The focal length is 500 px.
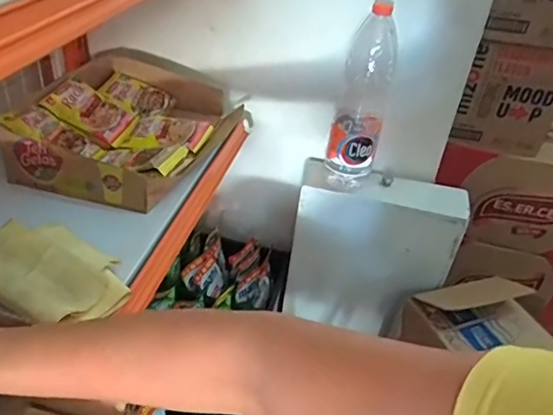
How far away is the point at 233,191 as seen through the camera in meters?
1.160

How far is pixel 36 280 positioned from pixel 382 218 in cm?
63.6

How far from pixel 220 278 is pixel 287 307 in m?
0.175

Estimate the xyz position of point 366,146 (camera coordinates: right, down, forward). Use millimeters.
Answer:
(159, -108, 908)

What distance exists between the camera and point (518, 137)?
44.11 inches

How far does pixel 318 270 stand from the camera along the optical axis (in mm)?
1080

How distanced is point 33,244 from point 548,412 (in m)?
0.557

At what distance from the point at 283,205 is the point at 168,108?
0.355 metres

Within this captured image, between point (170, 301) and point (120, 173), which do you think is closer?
point (120, 173)

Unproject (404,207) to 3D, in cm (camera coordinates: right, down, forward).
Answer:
(23.4, 0.1, 94.7)

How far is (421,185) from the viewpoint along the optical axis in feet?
3.285

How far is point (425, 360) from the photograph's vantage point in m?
0.255

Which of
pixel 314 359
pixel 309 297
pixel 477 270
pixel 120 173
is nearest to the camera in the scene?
pixel 314 359

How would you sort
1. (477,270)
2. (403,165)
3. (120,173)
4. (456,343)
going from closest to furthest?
(120,173)
(456,343)
(403,165)
(477,270)

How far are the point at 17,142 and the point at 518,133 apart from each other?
980 mm

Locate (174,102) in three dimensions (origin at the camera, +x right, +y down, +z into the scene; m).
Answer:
(-0.197, -0.203, 0.966)

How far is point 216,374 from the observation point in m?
0.329

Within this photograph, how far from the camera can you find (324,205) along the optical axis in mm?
978

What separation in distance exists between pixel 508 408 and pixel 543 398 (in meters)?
0.013

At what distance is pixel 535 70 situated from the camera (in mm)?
1003

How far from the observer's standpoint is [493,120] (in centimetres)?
109.8

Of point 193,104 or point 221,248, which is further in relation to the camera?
point 221,248

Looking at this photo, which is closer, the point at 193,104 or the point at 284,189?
the point at 193,104
